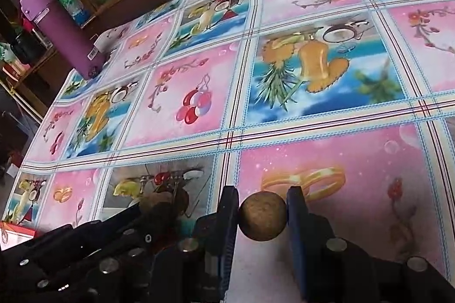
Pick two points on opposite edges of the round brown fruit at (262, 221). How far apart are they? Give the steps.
Physical size ≈ 2.4 cm
Opposite edges: (262, 190), (262, 242)
Apparent size = 242 - 190 = 52 px
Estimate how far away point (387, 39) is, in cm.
20.9
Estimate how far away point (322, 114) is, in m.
0.186
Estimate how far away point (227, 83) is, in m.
0.247
